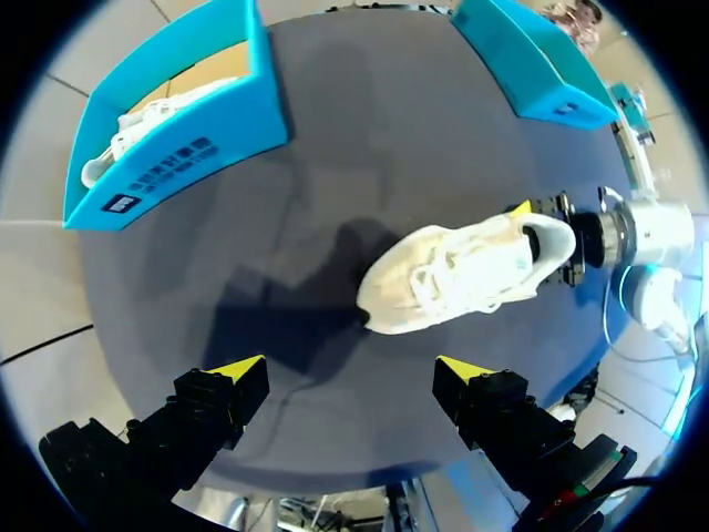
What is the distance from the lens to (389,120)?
0.910ft

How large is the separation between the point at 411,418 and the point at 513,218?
0.325 metres

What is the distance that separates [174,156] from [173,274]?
18.0 cm

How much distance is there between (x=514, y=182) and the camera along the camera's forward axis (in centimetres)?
29.2

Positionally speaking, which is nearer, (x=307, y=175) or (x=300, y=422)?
(x=307, y=175)

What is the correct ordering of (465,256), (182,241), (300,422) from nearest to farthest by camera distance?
1. (465,256)
2. (182,241)
3. (300,422)

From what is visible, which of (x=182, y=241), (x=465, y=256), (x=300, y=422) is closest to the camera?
(x=465, y=256)

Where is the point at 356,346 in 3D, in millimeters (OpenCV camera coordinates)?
(5, 100, 302)

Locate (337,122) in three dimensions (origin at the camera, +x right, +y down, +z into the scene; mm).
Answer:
(-21, -205, 275)

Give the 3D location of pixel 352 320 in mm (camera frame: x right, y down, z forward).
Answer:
(1, 64, 298)

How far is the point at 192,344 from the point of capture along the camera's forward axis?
0.292 meters

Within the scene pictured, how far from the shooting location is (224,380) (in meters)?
0.072

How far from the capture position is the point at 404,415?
0.315 m

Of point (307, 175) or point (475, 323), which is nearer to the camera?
point (307, 175)

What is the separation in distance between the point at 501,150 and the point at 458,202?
0.459 ft

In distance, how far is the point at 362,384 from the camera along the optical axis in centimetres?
30.7

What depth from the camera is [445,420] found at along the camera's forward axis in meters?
0.321

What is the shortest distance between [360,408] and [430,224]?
0.930ft

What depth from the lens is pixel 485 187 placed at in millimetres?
291

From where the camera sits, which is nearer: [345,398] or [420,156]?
[420,156]

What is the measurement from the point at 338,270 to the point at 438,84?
344mm

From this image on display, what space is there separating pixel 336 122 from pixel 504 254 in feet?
0.877

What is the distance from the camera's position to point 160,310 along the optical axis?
0.286m
